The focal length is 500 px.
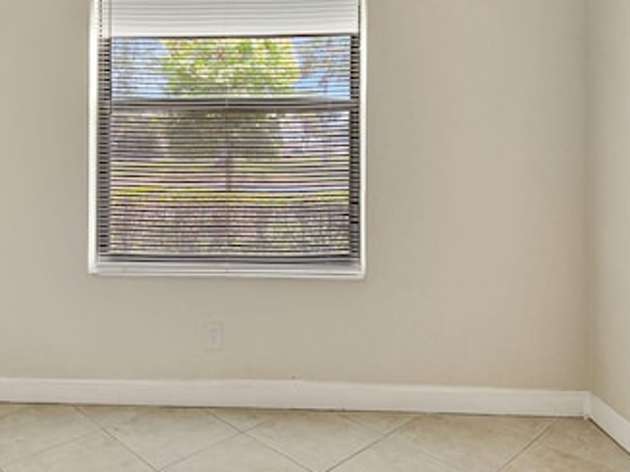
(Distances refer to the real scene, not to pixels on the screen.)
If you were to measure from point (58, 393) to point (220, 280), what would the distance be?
3.08 ft

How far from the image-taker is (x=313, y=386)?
7.81 feet

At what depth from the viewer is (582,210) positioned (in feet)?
7.83

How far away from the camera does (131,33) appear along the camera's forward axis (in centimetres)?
218

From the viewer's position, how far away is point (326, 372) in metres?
2.39

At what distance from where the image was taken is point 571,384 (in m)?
2.46

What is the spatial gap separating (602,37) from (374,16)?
3.12ft

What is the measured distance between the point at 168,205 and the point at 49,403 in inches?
42.9

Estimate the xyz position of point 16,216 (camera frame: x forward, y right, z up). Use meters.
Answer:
(2.19, -1.41, 0.09)

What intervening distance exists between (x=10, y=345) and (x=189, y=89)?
1.48 m

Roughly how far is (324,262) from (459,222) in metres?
0.63

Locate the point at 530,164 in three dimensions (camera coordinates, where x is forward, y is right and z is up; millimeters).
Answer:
(2341, 938, 328)

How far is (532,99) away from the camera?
2307 mm

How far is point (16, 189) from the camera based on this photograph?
85.5 inches

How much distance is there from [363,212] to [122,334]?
1259mm

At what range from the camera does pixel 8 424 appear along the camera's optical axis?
2089 millimetres

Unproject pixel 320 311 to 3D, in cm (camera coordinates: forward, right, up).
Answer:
(236, 1, -34)

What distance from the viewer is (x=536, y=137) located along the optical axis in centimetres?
233
